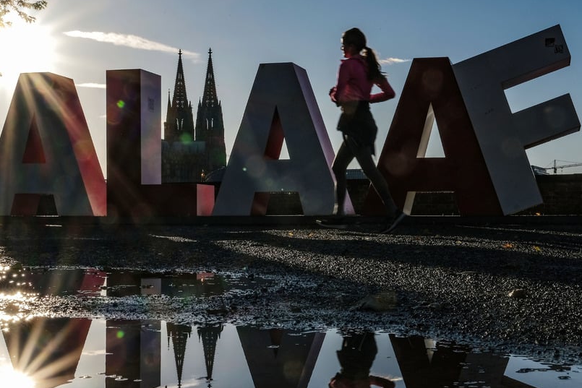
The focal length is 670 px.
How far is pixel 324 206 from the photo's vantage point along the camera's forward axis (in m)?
14.0

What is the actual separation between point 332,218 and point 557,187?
43.1ft

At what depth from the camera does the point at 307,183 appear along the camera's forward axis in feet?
46.5

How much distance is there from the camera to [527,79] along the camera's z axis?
44.2ft

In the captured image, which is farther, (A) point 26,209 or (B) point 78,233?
(A) point 26,209

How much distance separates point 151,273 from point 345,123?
2.23 metres

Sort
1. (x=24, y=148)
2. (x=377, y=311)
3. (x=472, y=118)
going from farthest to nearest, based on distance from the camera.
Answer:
(x=24, y=148), (x=472, y=118), (x=377, y=311)

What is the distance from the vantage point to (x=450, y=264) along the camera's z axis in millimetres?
5758

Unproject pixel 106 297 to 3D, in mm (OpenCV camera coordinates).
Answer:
(-1151, 645, 4244)

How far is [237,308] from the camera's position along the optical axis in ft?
12.1

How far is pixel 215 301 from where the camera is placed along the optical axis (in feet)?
12.9

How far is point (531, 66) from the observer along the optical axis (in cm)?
1304

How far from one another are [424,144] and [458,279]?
954cm

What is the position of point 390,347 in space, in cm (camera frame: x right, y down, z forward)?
(40, 61, 269)

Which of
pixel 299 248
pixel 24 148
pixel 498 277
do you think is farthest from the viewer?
pixel 24 148

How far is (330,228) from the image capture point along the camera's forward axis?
12.4 metres

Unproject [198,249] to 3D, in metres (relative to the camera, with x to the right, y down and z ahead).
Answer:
(-1.07, 0.64, 7.81)

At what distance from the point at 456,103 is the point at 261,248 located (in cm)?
720

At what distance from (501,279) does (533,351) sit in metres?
2.18

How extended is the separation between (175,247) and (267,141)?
6.66 m

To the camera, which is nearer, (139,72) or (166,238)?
(166,238)

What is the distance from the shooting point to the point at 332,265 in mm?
5831
